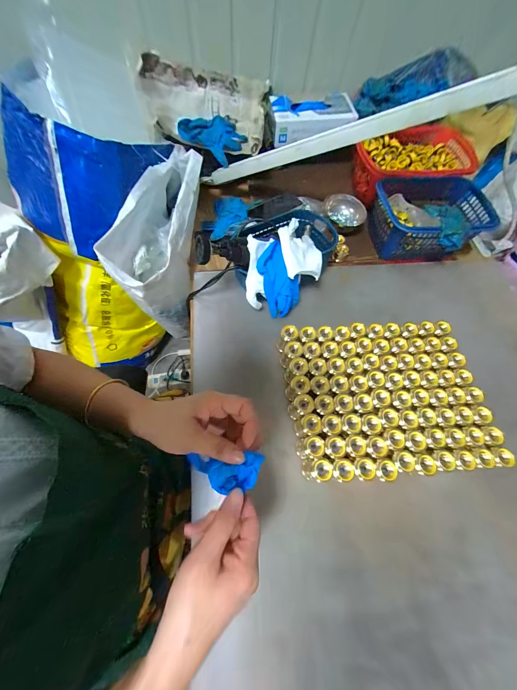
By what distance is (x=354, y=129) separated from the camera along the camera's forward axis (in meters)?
0.431

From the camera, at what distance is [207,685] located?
29.1 centimetres

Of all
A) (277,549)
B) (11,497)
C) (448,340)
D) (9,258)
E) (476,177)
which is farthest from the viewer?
(476,177)

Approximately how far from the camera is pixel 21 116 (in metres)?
0.431

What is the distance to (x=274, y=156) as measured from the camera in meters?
0.528

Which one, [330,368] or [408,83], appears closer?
[330,368]

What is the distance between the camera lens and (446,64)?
23.80 inches

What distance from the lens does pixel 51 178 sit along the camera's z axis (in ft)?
1.559

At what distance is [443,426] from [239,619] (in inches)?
15.87

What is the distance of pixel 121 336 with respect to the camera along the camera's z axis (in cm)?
86.0

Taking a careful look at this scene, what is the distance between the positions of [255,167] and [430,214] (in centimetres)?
41.0

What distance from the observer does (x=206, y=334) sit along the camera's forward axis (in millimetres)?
527

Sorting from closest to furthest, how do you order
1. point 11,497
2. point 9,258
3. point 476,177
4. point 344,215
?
1. point 11,497
2. point 9,258
3. point 344,215
4. point 476,177

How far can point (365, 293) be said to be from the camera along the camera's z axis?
1.840 feet

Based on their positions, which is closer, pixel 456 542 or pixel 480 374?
pixel 456 542

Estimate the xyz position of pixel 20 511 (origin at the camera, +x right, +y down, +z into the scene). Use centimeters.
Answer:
(-16.5, 11.5, 16.7)

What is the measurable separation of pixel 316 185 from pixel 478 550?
37.20 inches

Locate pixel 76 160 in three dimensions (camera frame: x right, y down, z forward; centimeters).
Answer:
(-34.9, -35.5, 46.5)

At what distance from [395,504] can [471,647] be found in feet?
0.568

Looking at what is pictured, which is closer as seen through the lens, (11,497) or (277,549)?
(11,497)

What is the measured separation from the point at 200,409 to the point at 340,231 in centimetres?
56.7

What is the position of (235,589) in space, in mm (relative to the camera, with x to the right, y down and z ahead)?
(-19, 196, 194)

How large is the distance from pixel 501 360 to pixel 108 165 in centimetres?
90.3
